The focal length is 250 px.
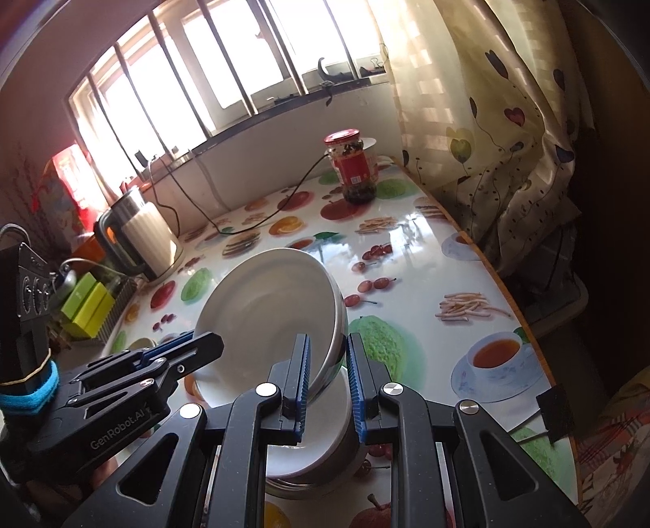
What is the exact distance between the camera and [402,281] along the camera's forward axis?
11.47 inches

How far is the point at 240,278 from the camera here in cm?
17.1

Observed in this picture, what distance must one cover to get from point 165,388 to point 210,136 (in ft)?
2.206

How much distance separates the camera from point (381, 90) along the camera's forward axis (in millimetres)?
490

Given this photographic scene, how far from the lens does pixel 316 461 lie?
121 mm

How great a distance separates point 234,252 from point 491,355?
1.561 feet

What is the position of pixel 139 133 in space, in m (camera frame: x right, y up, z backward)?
(-0.557, 0.430, -0.508)

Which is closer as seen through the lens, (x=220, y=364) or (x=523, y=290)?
(x=220, y=364)

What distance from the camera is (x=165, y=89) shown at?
1.446ft

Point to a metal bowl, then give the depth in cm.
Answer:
(345,451), 14.2 cm

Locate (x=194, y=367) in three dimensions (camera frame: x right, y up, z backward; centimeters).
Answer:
(-7.8, -5.5, -12.8)

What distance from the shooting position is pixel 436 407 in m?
0.070

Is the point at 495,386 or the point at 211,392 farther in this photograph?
the point at 495,386

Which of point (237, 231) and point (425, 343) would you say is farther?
point (237, 231)

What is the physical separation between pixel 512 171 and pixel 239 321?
1.811ft

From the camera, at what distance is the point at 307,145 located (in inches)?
23.02

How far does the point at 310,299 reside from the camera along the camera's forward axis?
14.9 cm

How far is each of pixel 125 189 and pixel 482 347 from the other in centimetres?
98.5
